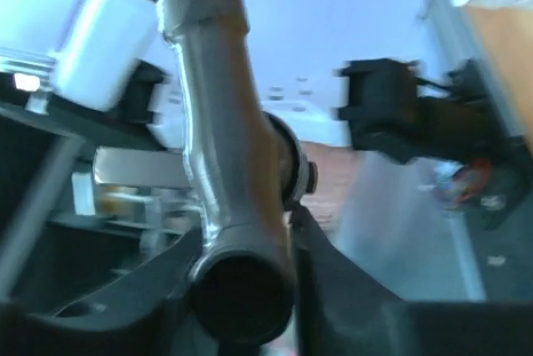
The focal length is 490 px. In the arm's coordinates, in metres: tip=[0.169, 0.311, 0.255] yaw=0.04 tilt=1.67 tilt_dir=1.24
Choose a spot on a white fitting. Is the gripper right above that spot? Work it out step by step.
White fitting: at (116, 26)
Spot straight below the gripper: right of the image
Error right in the image ≈ -0.033 m
Error up in the image ≈ 0.246 m
Image right, in the arm's axes = (cos(yaw), sin(yaw)) = (cos(0.04), sin(0.04)) = (0.999, 0.040)
Image up, in the arm's axes = (-sin(yaw), cos(yaw)) = (-0.040, 0.999)
Move = error right · image right + error up · image up = -0.033 · (0.999, 0.040) + 0.246 · (-0.040, 0.999) = (-0.043, 0.244) m
Target = tip + move = (0.169, 0.311) + (-0.043, 0.244) = (0.126, 0.555) m
Length of the move = √((-0.043)² + 0.244²) = 0.248 m
Lined up (within 0.02 m)? 0.248 ≥ 0.02, so no
